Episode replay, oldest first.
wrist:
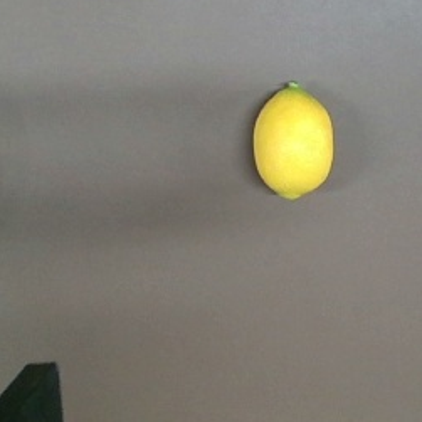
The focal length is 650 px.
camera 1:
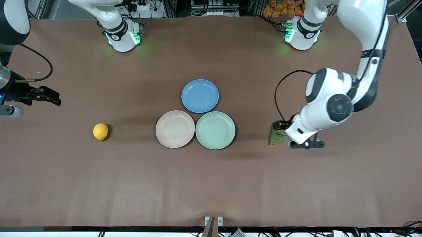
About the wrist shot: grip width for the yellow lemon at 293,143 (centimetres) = 7.5
